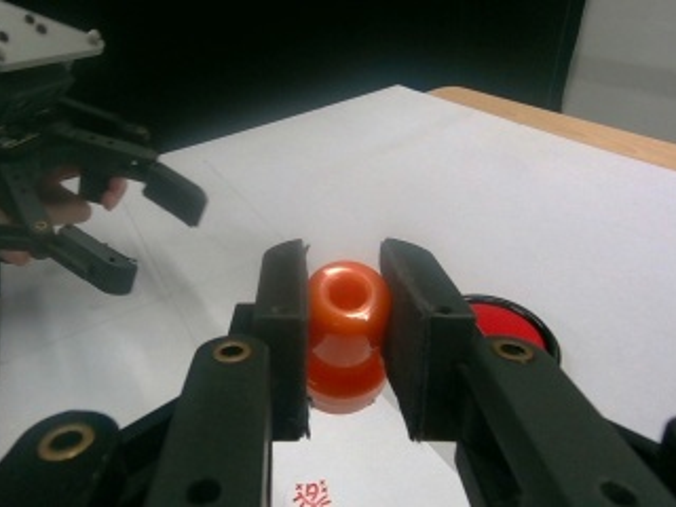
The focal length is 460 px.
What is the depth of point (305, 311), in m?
0.076
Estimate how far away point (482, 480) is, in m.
0.067
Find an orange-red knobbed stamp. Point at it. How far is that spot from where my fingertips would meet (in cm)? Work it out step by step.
Where the fingertips would meet: at (339, 279), depth ≈ 11.2 cm
Orange-red knobbed stamp: at (345, 334), depth ≈ 9.1 cm
Forward = object depth − fingertip depth = 9.1 − 11.2 = -2.1 cm
Right of the fingertips ≈ -0.1 cm
Down from the fingertips ≈ 1.0 cm
Total distance = √(forward² + right² + down²) = √((-2.1)² + (-0.1)² + 1.0²) = 2.3 cm
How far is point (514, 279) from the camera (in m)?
0.284
